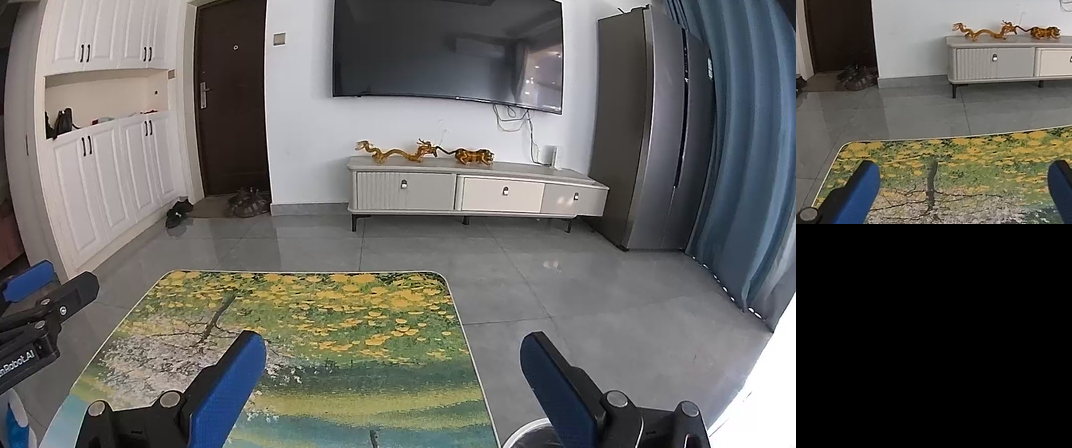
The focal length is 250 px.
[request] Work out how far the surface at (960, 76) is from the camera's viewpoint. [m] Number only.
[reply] 1.76
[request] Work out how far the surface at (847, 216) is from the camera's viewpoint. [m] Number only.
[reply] 0.08
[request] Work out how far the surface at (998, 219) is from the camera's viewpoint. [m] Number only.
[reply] 0.34
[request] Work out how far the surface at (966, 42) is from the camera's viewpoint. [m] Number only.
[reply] 1.71
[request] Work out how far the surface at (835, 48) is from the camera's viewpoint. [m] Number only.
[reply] 2.57
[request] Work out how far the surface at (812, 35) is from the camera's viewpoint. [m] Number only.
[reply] 2.51
